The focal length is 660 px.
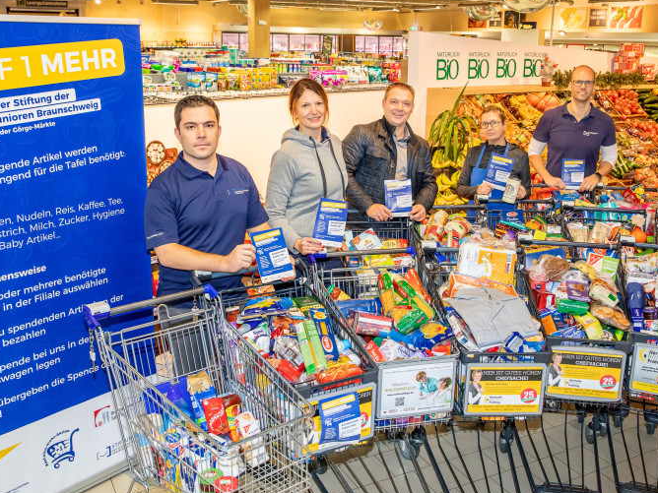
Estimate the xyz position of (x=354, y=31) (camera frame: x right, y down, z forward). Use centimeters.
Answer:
(100, -857, 2642)

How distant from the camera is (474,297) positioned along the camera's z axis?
9.42ft

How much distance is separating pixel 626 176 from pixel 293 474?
5.74 m

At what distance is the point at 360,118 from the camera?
7094 mm

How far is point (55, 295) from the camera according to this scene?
296cm

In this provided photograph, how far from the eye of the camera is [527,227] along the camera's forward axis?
3911 mm

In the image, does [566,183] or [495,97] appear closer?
[566,183]

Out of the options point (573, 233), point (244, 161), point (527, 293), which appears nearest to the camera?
point (527, 293)

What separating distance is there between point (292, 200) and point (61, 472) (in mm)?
1792

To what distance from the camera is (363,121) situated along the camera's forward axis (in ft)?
23.5

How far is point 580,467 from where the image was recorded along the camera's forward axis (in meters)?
3.62

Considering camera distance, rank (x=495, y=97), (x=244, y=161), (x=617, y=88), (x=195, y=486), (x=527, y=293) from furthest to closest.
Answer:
(x=617, y=88) → (x=495, y=97) → (x=244, y=161) → (x=527, y=293) → (x=195, y=486)

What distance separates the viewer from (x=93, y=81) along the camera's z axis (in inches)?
116

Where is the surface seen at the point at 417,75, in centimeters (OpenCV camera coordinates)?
(84, -164, 634)

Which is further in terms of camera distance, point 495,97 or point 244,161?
point 495,97

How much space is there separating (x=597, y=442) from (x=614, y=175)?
388 centimetres

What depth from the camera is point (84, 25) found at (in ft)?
9.41

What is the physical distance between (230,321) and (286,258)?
0.39 m

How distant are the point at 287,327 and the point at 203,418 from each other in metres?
0.49

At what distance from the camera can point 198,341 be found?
2819 mm

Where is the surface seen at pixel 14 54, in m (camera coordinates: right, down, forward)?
(-1.27, -0.77, 2.65)

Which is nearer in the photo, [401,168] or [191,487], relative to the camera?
[191,487]

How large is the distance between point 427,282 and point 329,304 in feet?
1.84
